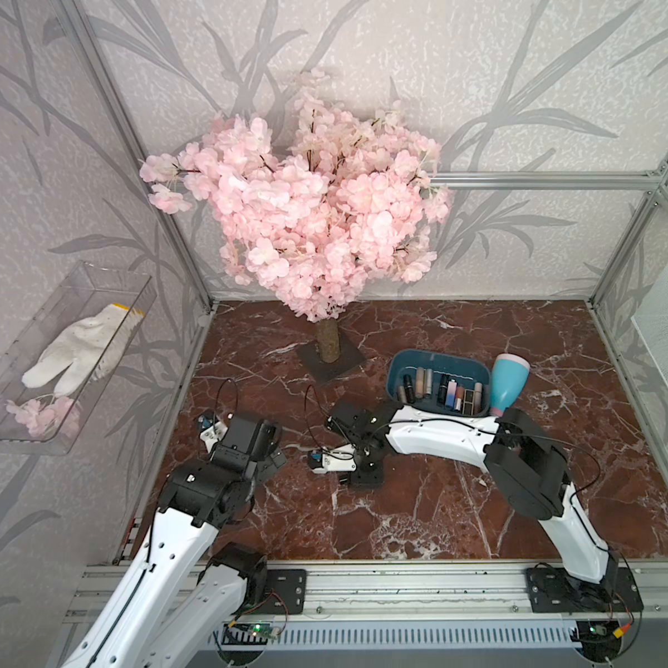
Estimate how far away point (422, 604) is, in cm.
74.1
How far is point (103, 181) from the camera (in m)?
0.83
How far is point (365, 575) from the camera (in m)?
0.78
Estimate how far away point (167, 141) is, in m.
0.90
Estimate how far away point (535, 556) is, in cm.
79.2
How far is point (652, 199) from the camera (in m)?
0.98
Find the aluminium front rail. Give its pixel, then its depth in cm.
(340, 593), 76.2 cm
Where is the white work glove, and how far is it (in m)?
(86, 349), 0.686 m
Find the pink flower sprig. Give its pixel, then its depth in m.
(52, 417), 0.609 m
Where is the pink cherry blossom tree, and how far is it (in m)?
(352, 201), 0.675 m
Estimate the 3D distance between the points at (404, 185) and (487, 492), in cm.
64.3
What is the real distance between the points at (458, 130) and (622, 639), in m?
1.03
